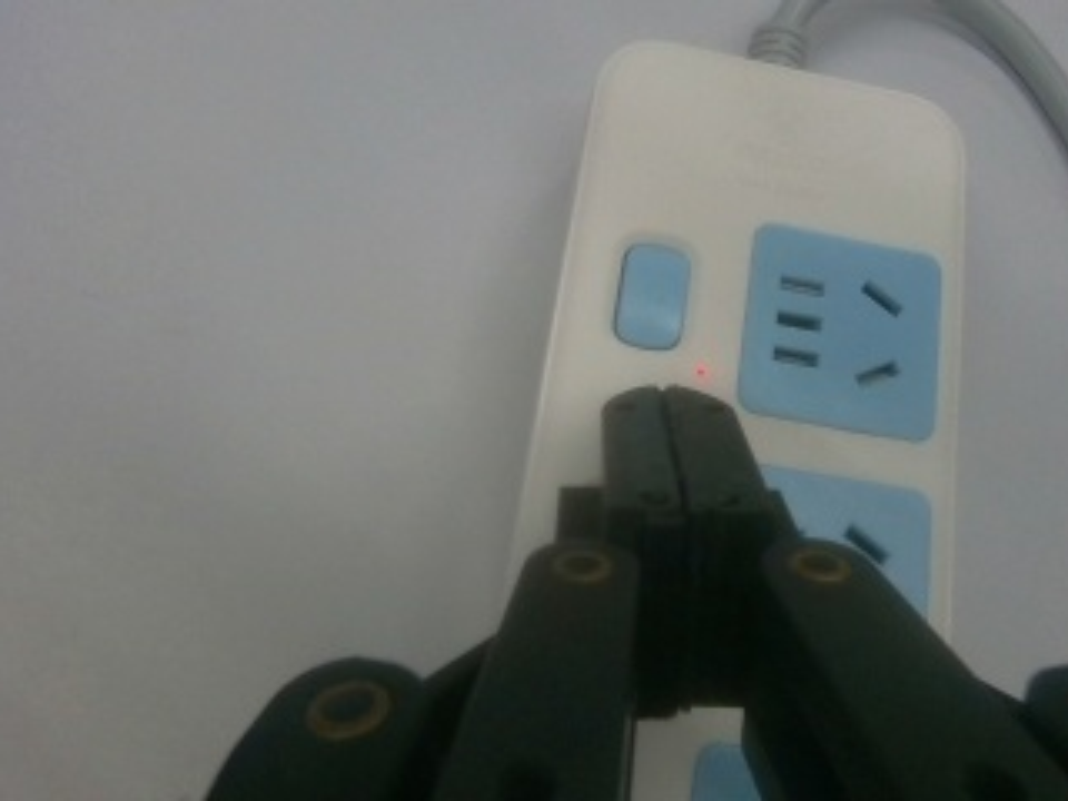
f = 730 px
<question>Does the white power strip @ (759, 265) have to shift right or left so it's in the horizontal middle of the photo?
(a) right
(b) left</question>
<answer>b</answer>
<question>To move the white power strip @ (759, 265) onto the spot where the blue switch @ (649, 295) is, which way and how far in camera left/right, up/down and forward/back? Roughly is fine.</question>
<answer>Left: 2 cm; down: 1 cm; back: 0 cm</answer>
